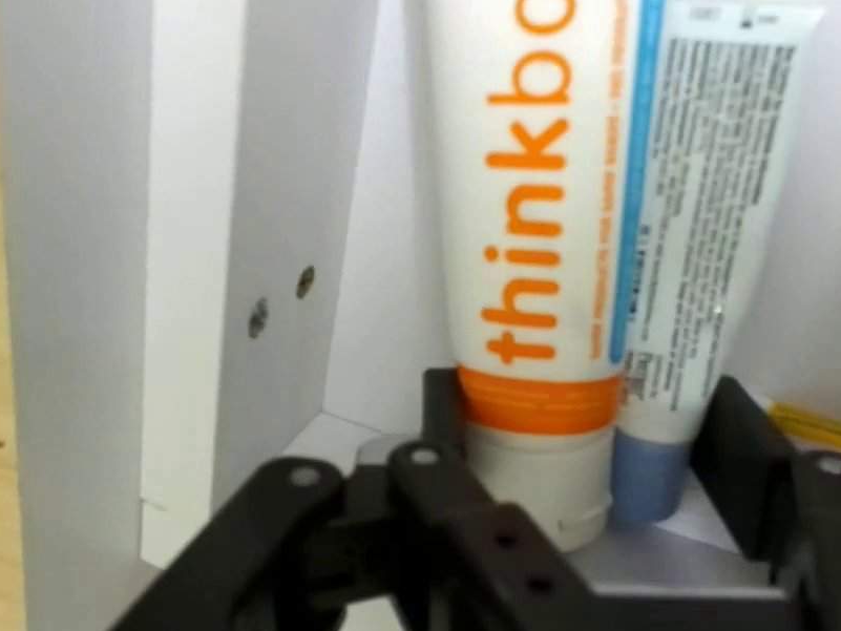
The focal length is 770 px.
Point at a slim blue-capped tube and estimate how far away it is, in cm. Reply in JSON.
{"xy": [706, 201], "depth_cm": 14.3}
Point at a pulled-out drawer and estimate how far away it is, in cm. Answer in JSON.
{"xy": [77, 264], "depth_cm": 11.8}
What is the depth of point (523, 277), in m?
0.144
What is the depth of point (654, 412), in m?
0.159
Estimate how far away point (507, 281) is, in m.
0.145
